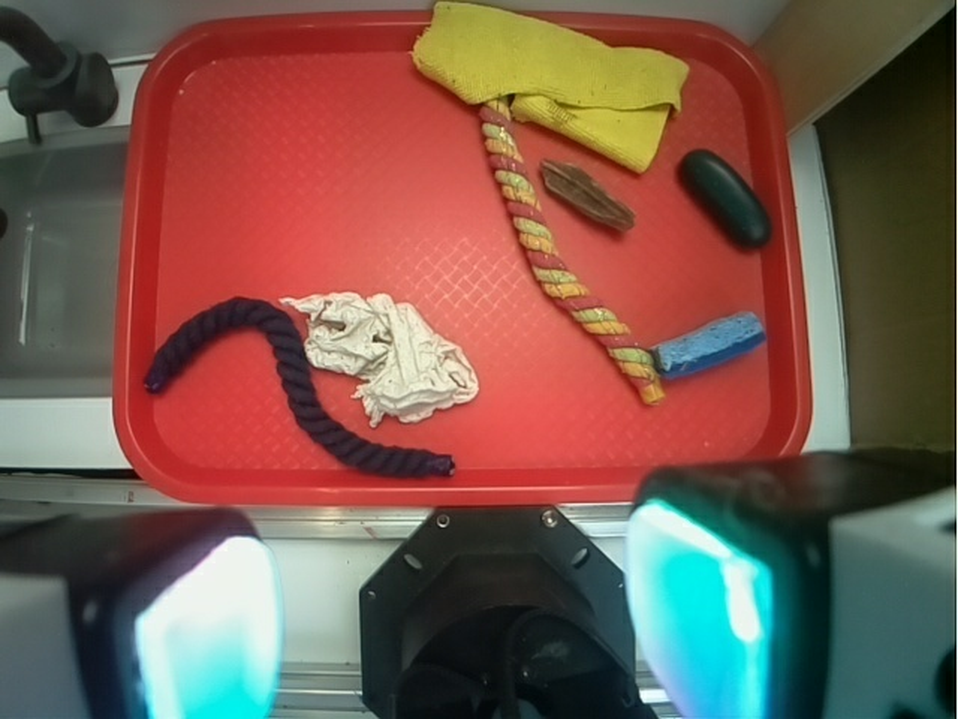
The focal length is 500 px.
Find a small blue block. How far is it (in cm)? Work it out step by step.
Location: (707, 345)
Opposite edges: (701, 327), (718, 366)
Size in the image = √((718 − 701)² + (366 − 327)²) = 43 px
Physical size ≈ 2.4 cm
Depth = focal length × physical size ÷ size in the image = 500 × 2.4 ÷ 43 = 27.9 cm
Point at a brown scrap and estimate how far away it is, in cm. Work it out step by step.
Location: (587, 196)
Opposite edges: (541, 165), (632, 225)
Size in the image = √((632 − 541)² + (225 − 165)²) = 109 px
Physical size ≈ 6.4 cm
Depth = focal length × physical size ÷ size in the image = 500 × 6.4 ÷ 109 = 29.4 cm
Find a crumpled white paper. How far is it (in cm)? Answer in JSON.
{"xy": [391, 358], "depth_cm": 26.8}
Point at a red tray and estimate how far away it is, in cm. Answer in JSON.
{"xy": [271, 135], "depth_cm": 29.4}
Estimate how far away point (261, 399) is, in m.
0.282
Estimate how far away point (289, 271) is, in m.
0.286
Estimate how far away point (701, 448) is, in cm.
28.3
